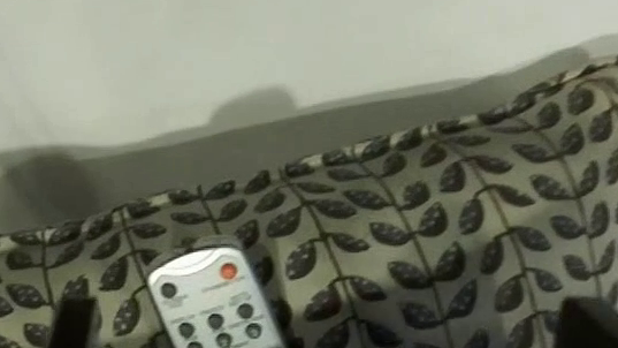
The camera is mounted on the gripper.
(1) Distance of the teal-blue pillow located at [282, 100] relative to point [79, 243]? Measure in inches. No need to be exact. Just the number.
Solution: Not in the image
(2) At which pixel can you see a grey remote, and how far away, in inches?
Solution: [214, 311], 14 in
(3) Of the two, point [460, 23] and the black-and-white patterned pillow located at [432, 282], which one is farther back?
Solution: point [460, 23]
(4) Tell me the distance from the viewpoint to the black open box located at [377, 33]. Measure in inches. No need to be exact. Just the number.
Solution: No black open box in view
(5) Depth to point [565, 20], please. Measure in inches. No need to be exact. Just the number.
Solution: 20
